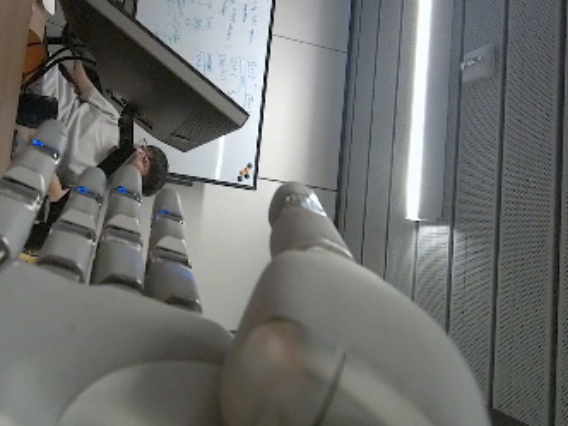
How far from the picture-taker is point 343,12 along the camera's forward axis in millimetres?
2646

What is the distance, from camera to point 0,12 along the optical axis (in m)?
0.30

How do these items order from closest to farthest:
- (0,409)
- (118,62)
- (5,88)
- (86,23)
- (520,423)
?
(0,409), (5,88), (86,23), (118,62), (520,423)

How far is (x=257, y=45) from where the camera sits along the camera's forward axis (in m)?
2.13

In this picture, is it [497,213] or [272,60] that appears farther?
[272,60]

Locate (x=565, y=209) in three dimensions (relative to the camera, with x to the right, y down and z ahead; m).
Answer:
(0.883, -0.016, 1.480)

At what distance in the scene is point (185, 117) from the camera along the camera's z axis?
0.70 m

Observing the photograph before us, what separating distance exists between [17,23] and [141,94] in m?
0.37

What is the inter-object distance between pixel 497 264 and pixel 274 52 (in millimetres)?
1604

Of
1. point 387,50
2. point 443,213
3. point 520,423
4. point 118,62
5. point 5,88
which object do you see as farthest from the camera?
point 387,50

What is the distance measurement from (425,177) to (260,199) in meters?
0.90

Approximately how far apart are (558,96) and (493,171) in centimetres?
30.3

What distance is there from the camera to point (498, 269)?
164.8 centimetres

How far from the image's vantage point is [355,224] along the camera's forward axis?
241.2 centimetres

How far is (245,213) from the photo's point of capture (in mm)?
2297

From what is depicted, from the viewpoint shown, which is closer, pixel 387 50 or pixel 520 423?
pixel 520 423

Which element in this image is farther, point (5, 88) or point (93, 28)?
point (93, 28)

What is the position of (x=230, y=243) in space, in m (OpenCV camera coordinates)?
(-0.333, 0.169, 2.255)

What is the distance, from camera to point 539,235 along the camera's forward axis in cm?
154.0

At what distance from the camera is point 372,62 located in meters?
2.43

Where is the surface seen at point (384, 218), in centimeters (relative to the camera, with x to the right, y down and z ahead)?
(50.4, 2.1, 220.7)

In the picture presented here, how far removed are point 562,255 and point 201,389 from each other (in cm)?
167.0

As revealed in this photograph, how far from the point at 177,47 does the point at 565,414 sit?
2.05m
